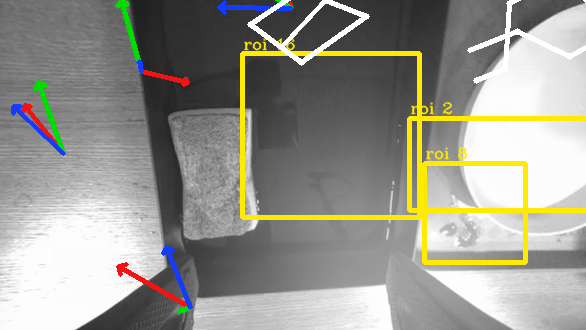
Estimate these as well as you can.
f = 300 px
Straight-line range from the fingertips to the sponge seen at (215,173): 4.9 inches.
